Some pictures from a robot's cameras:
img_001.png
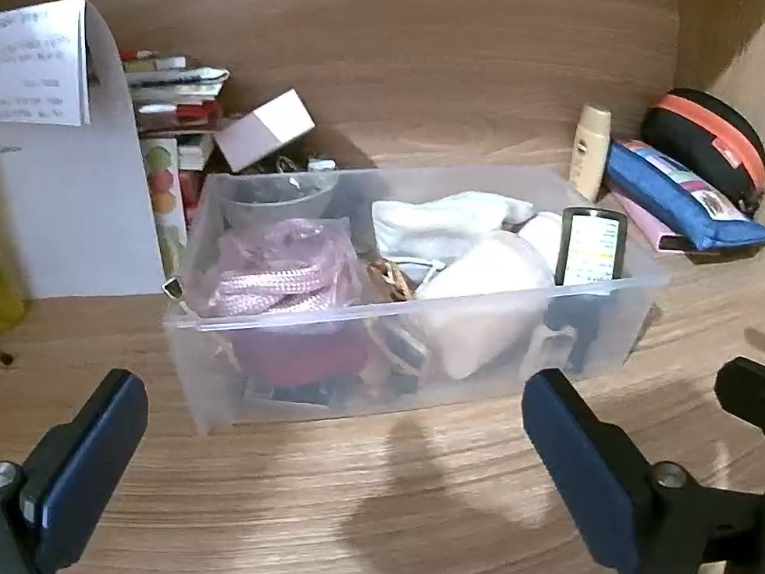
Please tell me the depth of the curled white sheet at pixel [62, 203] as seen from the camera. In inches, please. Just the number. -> 11.6
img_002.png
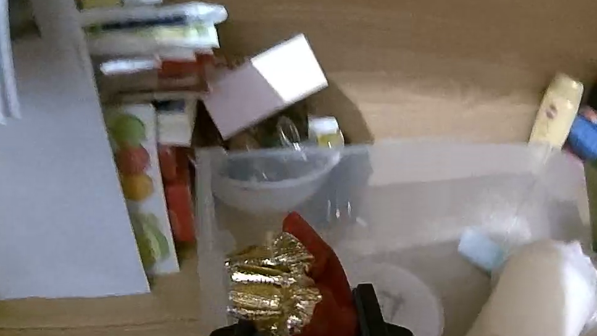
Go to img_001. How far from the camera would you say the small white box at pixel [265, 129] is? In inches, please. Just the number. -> 13.7
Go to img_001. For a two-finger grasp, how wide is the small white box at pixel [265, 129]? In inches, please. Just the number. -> 1.4
